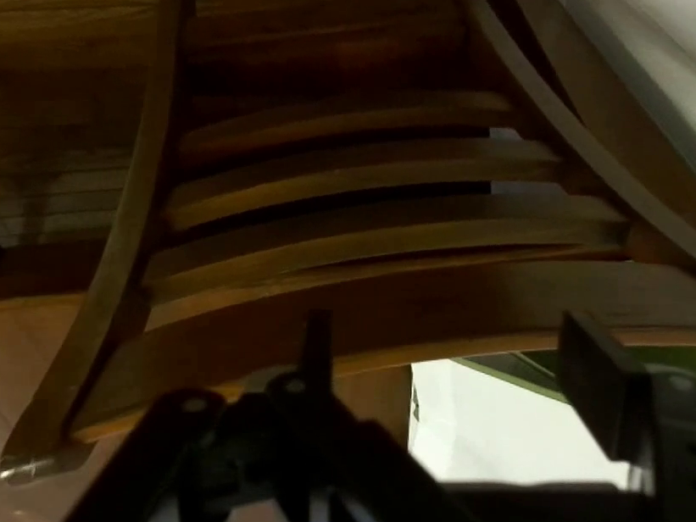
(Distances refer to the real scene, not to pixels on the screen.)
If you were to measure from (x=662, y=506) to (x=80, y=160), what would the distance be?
138.5cm

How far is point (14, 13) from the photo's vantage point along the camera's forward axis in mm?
1086

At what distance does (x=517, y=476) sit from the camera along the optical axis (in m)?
0.568

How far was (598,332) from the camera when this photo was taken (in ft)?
0.486

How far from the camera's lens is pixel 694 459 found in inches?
3.66

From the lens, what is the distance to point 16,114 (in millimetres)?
1215

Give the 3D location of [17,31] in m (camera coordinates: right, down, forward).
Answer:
(-0.588, -0.408, 1.106)

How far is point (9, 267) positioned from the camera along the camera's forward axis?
21.67 inches

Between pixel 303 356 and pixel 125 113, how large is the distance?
4.031 feet

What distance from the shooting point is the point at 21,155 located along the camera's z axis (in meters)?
1.279

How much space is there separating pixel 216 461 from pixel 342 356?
4.31 inches

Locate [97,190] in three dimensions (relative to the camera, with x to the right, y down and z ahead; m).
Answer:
(-0.551, -0.156, 1.365)

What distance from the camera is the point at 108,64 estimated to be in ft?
3.843

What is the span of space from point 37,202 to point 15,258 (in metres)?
0.897

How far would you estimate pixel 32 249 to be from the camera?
581mm

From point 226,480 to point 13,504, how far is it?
744 mm

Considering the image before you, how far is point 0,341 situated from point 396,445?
1.698 ft

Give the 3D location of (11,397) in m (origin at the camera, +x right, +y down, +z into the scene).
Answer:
(-0.312, 0.126, 0.568)
